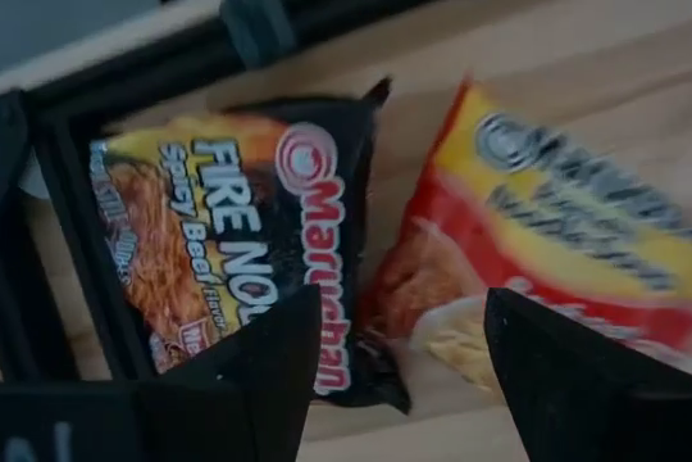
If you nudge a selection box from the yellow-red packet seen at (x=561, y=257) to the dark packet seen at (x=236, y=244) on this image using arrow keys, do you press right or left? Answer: Left.
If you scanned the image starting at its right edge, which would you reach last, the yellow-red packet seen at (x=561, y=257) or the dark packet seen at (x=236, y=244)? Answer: The dark packet.
